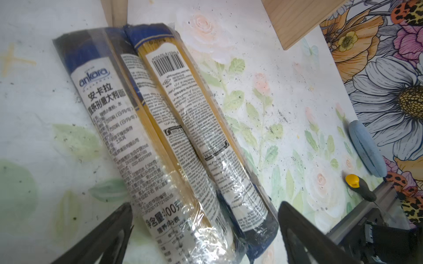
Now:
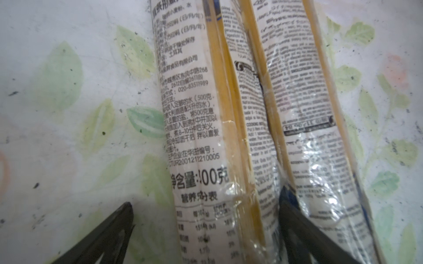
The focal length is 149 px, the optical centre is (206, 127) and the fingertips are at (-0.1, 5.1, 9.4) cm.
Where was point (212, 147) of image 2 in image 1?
[167, 192]
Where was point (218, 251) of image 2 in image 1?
[189, 248]
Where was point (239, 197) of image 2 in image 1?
[191, 211]
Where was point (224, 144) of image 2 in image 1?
[173, 186]
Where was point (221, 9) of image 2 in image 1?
[143, 96]
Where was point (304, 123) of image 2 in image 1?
[213, 150]
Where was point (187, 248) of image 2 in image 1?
[171, 258]
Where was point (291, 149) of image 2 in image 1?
[211, 168]
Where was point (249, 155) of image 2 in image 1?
[189, 184]
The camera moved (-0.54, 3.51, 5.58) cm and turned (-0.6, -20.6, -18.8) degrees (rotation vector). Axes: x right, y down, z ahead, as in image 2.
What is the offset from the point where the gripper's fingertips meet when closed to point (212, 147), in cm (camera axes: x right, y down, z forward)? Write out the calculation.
In image 1: (167, 192)
Lens distortion: small, but non-square pixels can throw off triangulation
Depth ≈ 8.0 cm
Right of the camera = (x − centre x) × depth ÷ focal length = (212 − 206) × 8.0 ÷ 149 = 0.3 cm
Down from the camera = (y − centre y) × depth ÷ focal length = (147 − 127) × 8.0 ÷ 149 = 1.1 cm
Offset = (right, down, depth) − fingertips = (0.3, 1.1, 8.0) − (-0.1, 5.1, 9.4) = (0.4, -4.0, -1.4) cm
Between the fingers? no
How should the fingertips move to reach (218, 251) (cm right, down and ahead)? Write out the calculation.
In image 1: (189, 248)
Lens distortion: small, but non-square pixels can throw off triangulation
Depth ≈ 7.6 cm
Right of the camera ≈ 0.6 cm
Down from the camera ≈ 5.9 cm
Offset = (right, down, depth) − fingertips = (0.6, 5.9, 7.6) − (-0.1, 5.1, 9.4) = (0.7, 0.8, -1.8) cm
Between the fingers? yes
